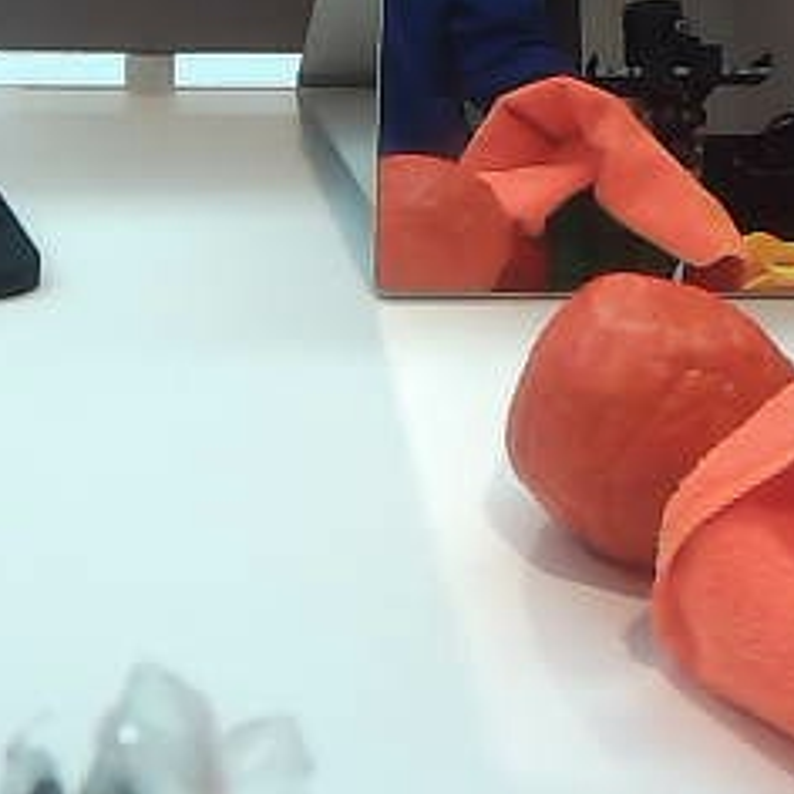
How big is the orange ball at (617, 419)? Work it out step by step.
Physical span ~ 6.8 cm
Edges: (549, 510), (711, 296)
Span in pixels = sqrt((711 - 549)**2 + (510 - 296)**2) = 268 px
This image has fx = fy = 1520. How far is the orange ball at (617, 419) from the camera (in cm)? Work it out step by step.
Depth = focal length * physical span / span in pixels = 1520 * 6.8 / 268 = 38.6 cm
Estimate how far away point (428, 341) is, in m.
0.509
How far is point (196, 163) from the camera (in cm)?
63.9
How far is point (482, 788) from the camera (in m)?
0.328
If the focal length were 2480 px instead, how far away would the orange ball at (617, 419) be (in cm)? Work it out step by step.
Depth = focal length * physical span / span in pixels = 2480 * 6.8 / 268 = 62.9 cm
